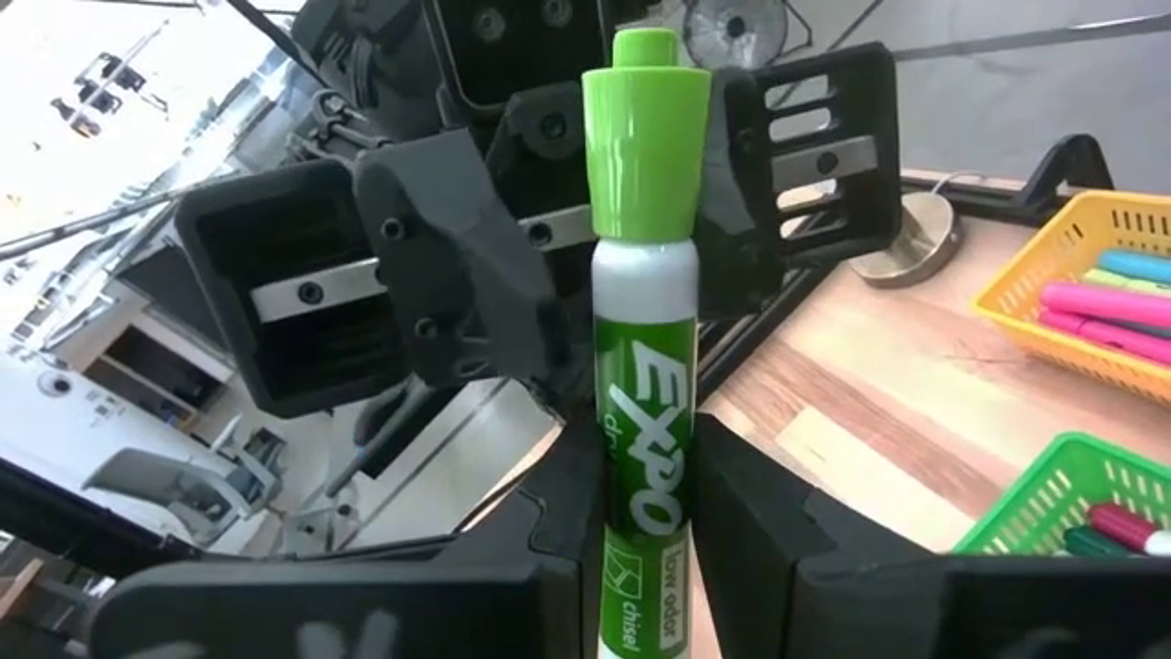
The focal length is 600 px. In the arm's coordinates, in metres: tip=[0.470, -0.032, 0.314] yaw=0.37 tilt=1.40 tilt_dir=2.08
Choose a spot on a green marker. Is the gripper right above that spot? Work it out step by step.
Green marker: at (641, 348)
Spot straight below the gripper: below the picture
Error right in the picture ~ 0.014 m
Error up in the picture ~ -0.009 m (measured parallel to the ground, though from here the point appears above the landing spot)
Picture right, in the arm's axes = (cos(yaw), sin(yaw)) = (cos(0.37), sin(0.37)) = (0.932, 0.362)
Picture up, in the arm's axes = (-sin(yaw), cos(yaw)) = (-0.362, 0.932)
Move = error right * picture right + error up * picture up = 0.014 * (0.932, 0.362) + (-0.009) * (-0.362, 0.932) = (0.016, -0.003) m
Target = tip + move = (0.470, -0.032) + (0.016, -0.003) = (0.486, -0.035) m
Length of the move = sqrt(0.016**2 + (-0.003)**2) = 0.016 m
Lined up (within 0.02 m)? 0.016 < 0.02, so yes
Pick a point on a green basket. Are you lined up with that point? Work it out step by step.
Green basket: at (1080, 504)
Spot straight below the gripper: below the picture
Error right in the picture ~ 0.092 m
Error up in the picture ~ 0.134 m
Picture right, in the arm's axes = (cos(yaw), sin(yaw)) = (cos(0.37), sin(0.37)) = (0.932, 0.362)
Picture up, in the arm's axes = (-sin(yaw), cos(yaw)) = (-0.362, 0.932)
Move = error right * picture right + error up * picture up = 0.092 * (0.932, 0.362) + 0.134 * (-0.362, 0.932) = (0.037, 0.158) m
Target = tip + move = (0.470, -0.032) + (0.037, 0.158) = (0.507, 0.126) m
Length of the move = sqrt(0.037**2 + 0.158**2) = 0.162 m
Lined up (within 0.02 m)? 0.162 >= 0.02, so no
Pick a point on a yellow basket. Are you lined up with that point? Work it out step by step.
Yellow basket: at (1098, 275)
Spot straight below the gripper: below the picture
Error right in the picture ~ 0.192 m
Error up in the picture ~ 0.266 m
Picture right, in the arm's axes = (cos(yaw), sin(yaw)) = (cos(0.37), sin(0.37)) = (0.932, 0.362)
Picture up, in the arm's axes = (-sin(yaw), cos(yaw)) = (-0.362, 0.932)
Move = error right * picture right + error up * picture up = 0.192 * (0.932, 0.362) + 0.266 * (-0.362, 0.932) = (0.083, 0.317) m
Target = tip + move = (0.470, -0.032) + (0.083, 0.317) = (0.553, 0.285) m
Length of the move = sqrt(0.083**2 + 0.317**2) = 0.328 m
Lined up (within 0.02 m)? 0.328 >= 0.02, so no
